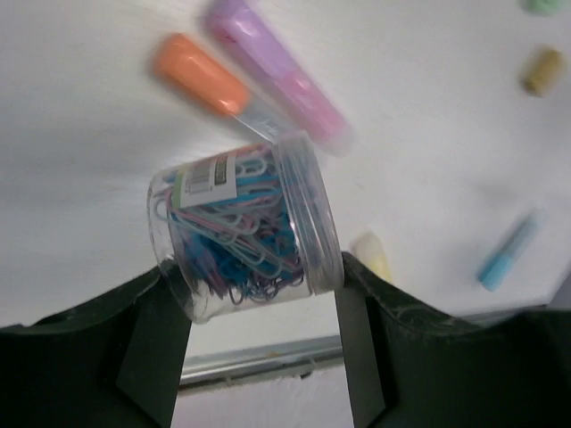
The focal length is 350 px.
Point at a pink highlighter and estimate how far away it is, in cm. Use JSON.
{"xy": [235, 24], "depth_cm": 16.4}
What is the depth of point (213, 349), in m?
0.279
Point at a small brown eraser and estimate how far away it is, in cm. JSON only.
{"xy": [548, 67], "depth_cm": 30.0}
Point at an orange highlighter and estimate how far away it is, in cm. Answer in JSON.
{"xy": [183, 64], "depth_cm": 16.2}
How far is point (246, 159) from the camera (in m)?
0.113
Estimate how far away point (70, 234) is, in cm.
18.8
